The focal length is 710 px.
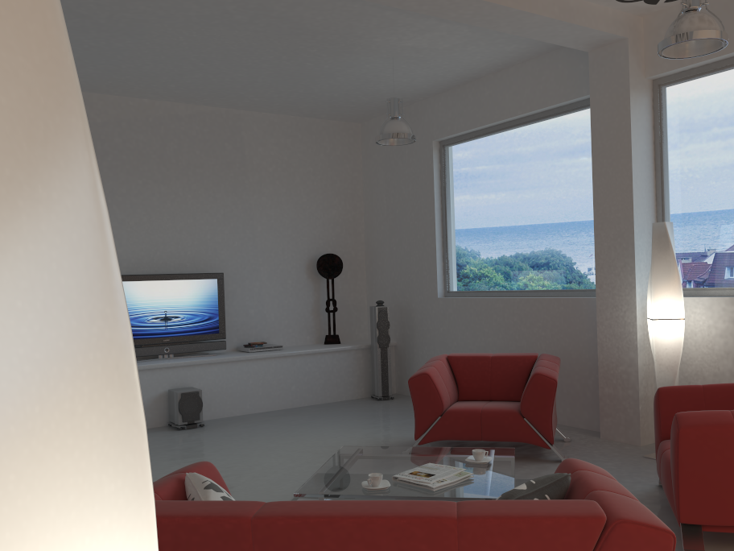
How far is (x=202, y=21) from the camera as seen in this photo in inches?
224

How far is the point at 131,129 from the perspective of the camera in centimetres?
784

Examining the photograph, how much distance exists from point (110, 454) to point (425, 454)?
4167 mm

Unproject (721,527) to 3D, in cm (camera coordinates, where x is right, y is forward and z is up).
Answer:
(177, 352, -126)

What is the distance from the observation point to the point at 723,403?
4284 mm

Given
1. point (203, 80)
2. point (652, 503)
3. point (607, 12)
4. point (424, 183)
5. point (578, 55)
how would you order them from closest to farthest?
point (652, 503)
point (607, 12)
point (578, 55)
point (203, 80)
point (424, 183)

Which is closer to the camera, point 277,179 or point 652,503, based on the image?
point 652,503

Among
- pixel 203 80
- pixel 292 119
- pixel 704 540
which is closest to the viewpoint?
pixel 704 540

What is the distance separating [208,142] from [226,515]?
6.77 m

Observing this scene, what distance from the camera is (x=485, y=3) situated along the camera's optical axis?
4.96 metres

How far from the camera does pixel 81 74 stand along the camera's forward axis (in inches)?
274

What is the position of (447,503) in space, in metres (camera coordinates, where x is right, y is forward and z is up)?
(0.24, 2.13, -0.68)

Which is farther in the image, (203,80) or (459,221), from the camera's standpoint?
(459,221)

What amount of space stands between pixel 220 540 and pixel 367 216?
7483mm

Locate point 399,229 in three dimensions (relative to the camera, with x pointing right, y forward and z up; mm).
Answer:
(402, 8793, 559)

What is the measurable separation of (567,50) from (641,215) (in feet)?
5.83

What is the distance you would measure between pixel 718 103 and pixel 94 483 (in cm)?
594

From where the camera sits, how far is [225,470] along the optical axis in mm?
5451

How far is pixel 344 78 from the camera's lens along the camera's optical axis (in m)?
7.37

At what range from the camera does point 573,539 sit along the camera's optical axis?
1.95 meters

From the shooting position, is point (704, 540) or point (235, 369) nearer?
point (704, 540)

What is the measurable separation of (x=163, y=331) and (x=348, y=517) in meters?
6.08

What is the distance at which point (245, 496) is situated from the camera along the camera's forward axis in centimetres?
476
